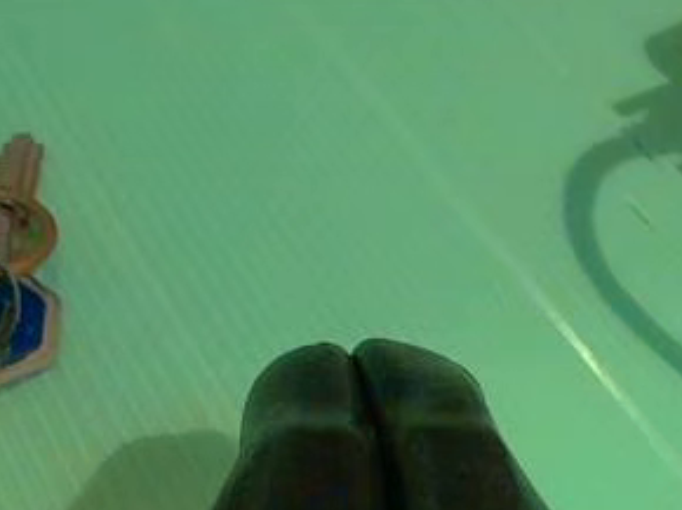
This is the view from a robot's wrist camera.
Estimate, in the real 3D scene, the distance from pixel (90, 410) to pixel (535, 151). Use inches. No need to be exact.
About 4 in
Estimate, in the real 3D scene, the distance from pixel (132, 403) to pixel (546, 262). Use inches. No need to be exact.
About 3 in
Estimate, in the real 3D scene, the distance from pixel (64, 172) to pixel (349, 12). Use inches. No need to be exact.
About 3 in
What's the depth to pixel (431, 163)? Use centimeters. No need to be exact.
About 18 cm
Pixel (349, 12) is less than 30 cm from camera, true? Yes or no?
Yes
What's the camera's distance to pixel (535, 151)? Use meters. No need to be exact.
About 0.20 m
